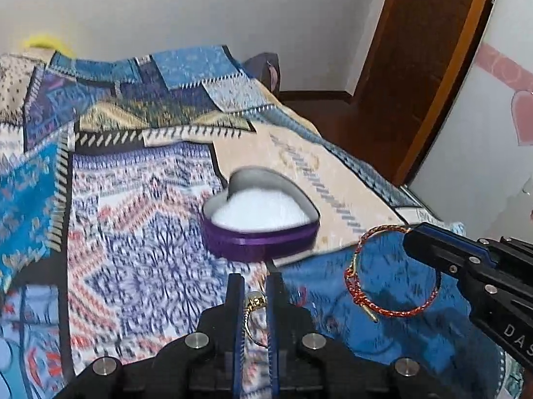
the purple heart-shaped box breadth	10.0 cm.
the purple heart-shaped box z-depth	23.5 cm.
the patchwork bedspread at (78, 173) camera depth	27.1 cm.
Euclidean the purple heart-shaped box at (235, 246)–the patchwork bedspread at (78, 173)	18.4 cm.
